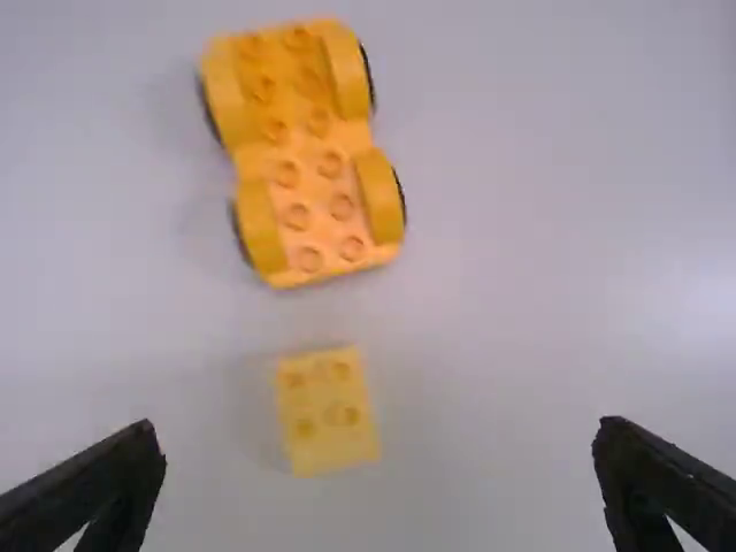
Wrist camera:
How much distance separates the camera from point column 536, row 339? Roughly 8 inches.
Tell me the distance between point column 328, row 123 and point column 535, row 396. Roughly 5 inches.
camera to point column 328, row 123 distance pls Roughly 6 inches.
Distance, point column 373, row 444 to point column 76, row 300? Roughly 5 inches.
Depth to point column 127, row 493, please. Roughly 3 inches.
